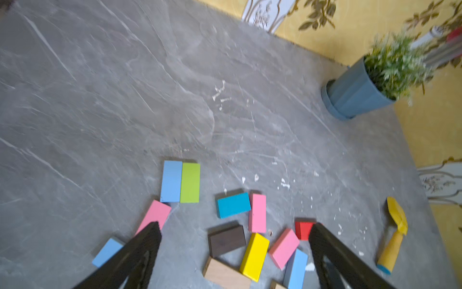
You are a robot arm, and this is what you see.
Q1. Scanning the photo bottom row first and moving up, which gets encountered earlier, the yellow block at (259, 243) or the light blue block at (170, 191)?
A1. The yellow block.

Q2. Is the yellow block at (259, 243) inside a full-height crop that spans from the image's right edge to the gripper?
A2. Yes.

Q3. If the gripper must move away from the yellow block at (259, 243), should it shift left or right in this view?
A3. Left.

